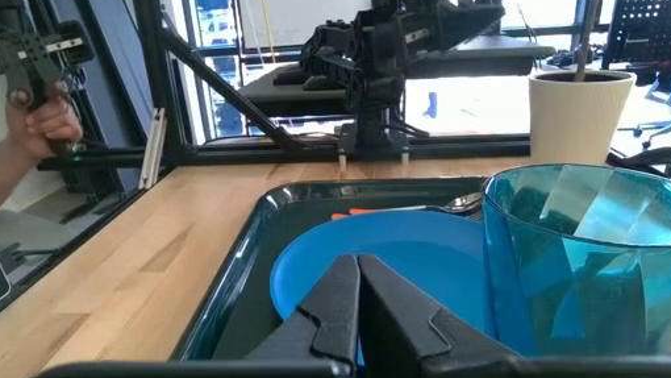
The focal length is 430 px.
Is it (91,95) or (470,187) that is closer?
(470,187)

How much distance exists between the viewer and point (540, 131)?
2.086 ft

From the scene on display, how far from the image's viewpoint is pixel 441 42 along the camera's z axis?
1.818 feet

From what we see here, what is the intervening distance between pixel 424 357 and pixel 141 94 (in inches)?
110.46

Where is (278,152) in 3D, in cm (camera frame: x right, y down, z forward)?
(-10.3, -6.5, 76.5)

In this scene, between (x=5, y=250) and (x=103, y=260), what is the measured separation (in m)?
0.100

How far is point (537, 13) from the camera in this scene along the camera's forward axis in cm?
346.2

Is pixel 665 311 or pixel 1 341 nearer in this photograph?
pixel 665 311

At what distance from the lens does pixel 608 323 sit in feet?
0.510

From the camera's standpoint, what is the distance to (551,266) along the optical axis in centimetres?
16.1

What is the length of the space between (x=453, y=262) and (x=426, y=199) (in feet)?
0.559

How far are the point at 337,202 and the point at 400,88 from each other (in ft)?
0.807

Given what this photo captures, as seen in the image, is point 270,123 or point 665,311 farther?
point 270,123

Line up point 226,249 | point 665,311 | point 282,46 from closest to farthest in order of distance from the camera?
1. point 665,311
2. point 226,249
3. point 282,46

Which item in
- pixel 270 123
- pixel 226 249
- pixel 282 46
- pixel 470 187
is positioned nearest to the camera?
pixel 226 249

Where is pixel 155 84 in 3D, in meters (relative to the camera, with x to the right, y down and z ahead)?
(-0.305, -0.176, 0.717)

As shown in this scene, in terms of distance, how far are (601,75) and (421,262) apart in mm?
435

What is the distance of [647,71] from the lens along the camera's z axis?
225.5 centimetres

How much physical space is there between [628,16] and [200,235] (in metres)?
2.402

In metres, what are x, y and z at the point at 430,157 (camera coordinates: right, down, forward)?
(0.163, -0.054, 0.743)

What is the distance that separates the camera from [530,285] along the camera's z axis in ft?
0.554

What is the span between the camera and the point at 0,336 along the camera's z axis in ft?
1.167

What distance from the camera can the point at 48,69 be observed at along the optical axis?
526 millimetres
